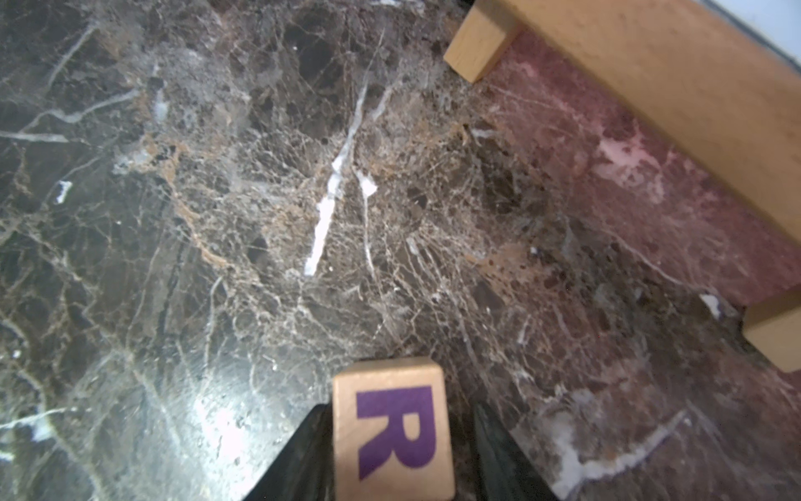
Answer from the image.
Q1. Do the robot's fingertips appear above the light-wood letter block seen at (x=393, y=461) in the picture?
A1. Yes.

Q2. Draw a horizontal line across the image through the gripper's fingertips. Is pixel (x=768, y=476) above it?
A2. No.

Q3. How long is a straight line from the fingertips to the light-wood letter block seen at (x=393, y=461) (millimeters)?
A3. The light-wood letter block seen at (x=393, y=461) is 24 millimeters away.

